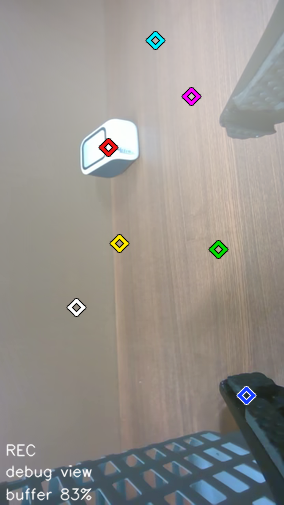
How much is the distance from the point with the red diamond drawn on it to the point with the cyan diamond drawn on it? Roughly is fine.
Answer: 22 cm
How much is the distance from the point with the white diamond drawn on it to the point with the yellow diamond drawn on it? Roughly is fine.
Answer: 17 cm
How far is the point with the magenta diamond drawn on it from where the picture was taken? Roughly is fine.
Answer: 38 cm
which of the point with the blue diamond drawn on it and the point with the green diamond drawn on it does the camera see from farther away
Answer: The point with the green diamond drawn on it
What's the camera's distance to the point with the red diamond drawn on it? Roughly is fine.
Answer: 50 cm
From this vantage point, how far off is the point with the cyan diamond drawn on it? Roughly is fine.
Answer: 48 cm
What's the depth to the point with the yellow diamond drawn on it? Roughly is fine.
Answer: 60 cm
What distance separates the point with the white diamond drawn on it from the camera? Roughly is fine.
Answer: 57 cm
